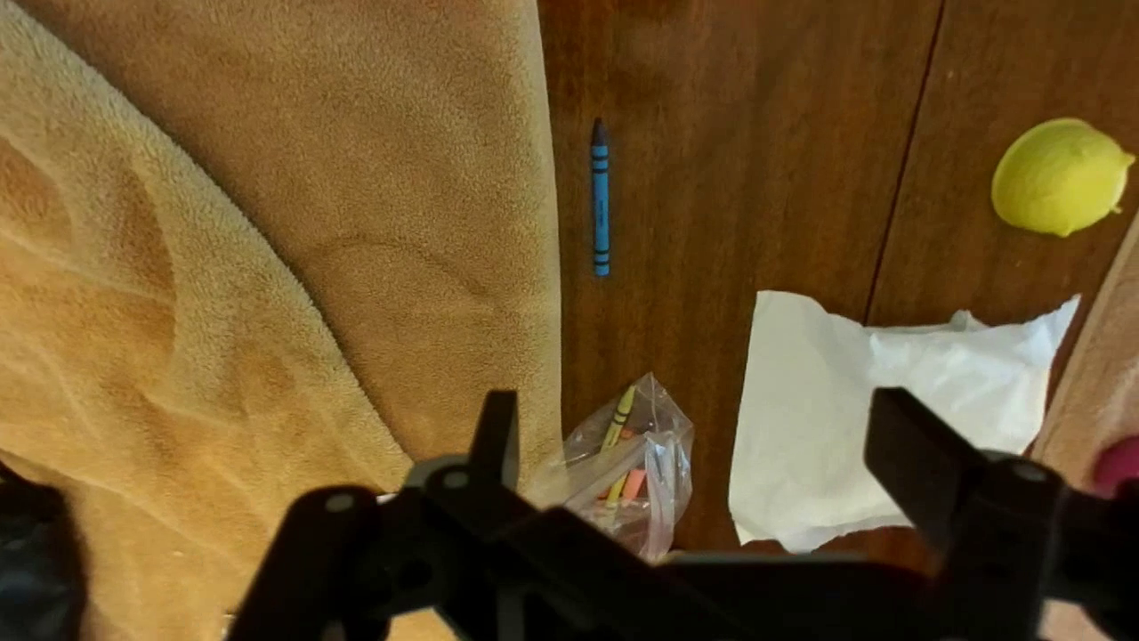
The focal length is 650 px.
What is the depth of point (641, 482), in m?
0.432
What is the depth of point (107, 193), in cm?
30.0
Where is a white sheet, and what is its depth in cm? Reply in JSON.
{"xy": [810, 427], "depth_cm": 43.1}
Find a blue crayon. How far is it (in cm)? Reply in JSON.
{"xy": [601, 206], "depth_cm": 35.0}
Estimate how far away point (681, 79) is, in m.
0.327
